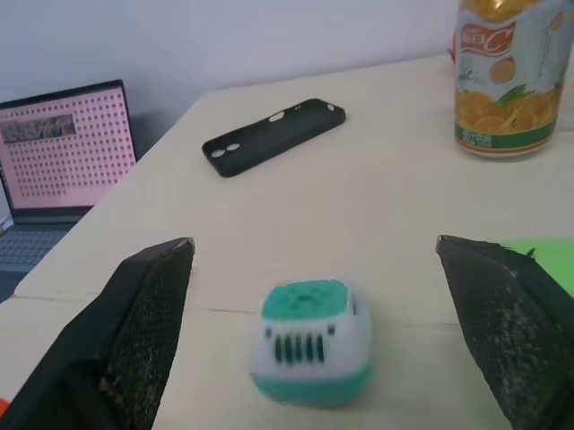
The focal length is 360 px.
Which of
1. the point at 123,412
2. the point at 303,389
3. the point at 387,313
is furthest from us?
the point at 387,313

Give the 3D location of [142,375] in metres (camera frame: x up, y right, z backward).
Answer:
(-0.030, -0.027, -0.066)

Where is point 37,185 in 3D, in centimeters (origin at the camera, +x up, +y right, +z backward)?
(6.1, -49.5, -69.9)

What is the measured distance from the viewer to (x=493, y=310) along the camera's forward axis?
0.074 metres

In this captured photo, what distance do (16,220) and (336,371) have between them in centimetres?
83.3

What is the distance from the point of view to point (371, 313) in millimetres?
175

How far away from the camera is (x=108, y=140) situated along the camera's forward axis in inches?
24.01

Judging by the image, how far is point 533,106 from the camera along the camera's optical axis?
0.227 metres

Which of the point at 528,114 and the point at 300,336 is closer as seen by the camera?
the point at 300,336

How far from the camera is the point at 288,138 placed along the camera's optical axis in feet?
1.175

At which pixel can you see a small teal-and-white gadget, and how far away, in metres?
(310, 339), 0.144 metres

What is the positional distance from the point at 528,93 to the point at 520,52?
0.089ft

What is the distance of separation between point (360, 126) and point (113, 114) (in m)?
0.438

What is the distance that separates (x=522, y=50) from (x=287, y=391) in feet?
0.760

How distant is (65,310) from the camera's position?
0.820ft

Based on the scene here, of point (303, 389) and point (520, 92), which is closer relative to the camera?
point (303, 389)

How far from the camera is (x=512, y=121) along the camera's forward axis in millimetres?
235

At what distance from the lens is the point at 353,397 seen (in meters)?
0.146
